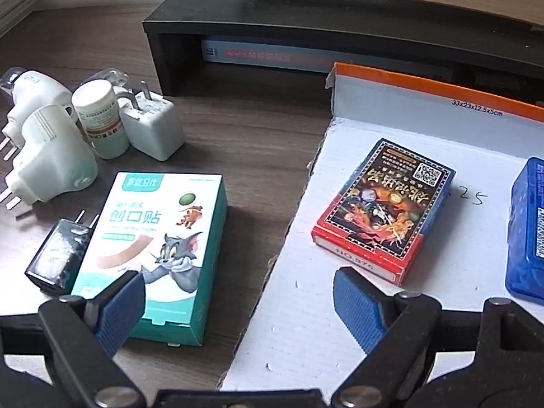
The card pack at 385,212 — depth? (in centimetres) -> 22.9 cm
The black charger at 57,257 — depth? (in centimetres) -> 23.2 cm
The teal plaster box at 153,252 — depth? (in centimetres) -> 21.7 cm
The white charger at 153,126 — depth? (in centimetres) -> 28.4 cm
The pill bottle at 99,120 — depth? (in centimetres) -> 29.0 cm
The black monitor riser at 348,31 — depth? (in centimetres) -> 27.4 cm
